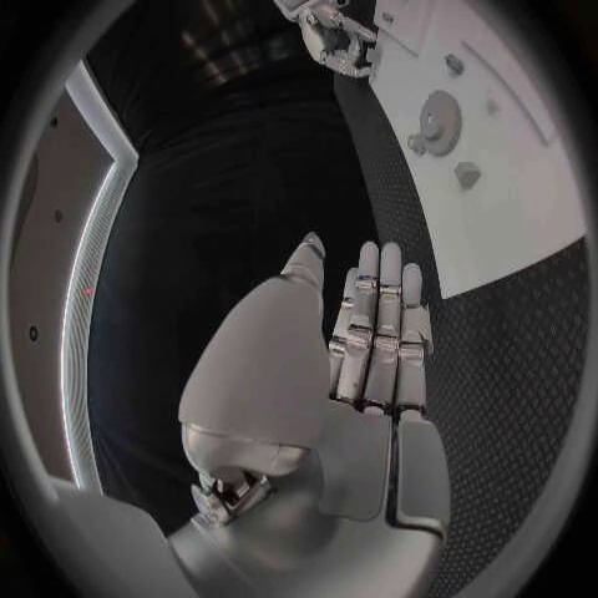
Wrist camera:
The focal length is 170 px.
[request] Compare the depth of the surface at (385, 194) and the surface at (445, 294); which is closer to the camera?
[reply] the surface at (445, 294)
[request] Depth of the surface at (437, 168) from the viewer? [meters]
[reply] 0.13m
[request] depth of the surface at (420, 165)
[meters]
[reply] 0.16m
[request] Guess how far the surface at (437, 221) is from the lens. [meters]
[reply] 0.15m
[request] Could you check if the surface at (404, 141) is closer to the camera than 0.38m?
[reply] yes
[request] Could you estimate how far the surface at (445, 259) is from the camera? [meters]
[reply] 0.14m
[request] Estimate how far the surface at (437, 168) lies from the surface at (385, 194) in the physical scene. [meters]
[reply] 0.15m
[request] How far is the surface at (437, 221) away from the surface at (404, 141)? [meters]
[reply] 0.11m
